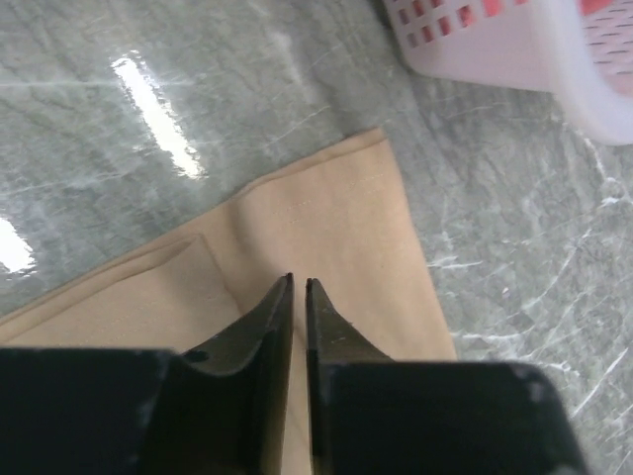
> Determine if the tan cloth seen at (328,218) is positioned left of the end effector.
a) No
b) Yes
a)
